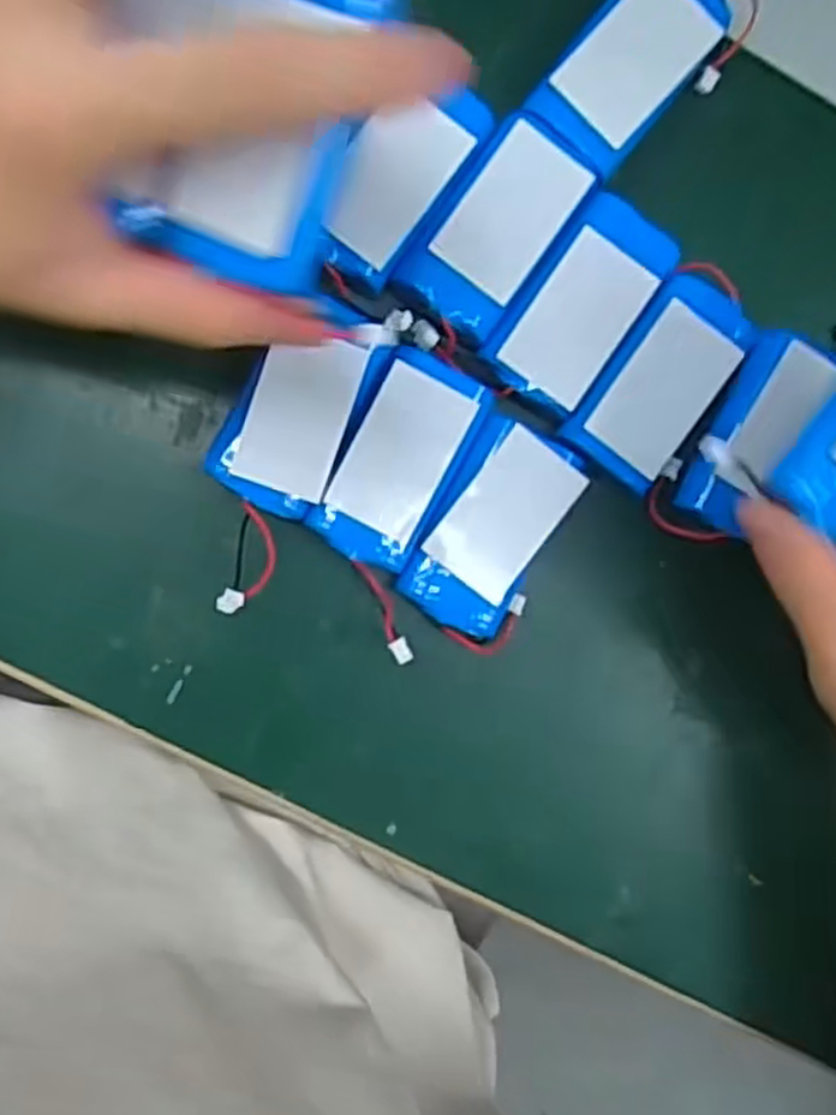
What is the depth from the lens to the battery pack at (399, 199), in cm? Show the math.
Opposite edges: (464, 89), (335, 270)
Real size across the line of sight: about 6.9 cm
Apparent size = sqrt((464 - 335)^2 + (270 - 89)^2) = 222 px
Focal length: about 910 px
Distance = focal length * real size / apparent size = 910 * 6.9 / 222 = 28.3 cm
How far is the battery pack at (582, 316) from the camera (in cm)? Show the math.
Opposite edges: (644, 218), (518, 392)
Real size across the line of sight: about 6.9 cm
Apparent size = sqrt((644 - 518)^2 + (392 - 218)^2) = 215 px
Distance = focal length * real size / apparent size = 910 * 6.9 / 215 = 29.2 cm
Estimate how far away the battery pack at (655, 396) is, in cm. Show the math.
Opposite edges: (723, 291), (597, 465)
Real size across the line of sight: about 7.0 cm
Apparent size = sqrt((723 - 597)^2 + (465 - 291)^2) = 215 px
Distance = focal length * real size / apparent size = 910 * 7.0 / 215 = 29.6 cm
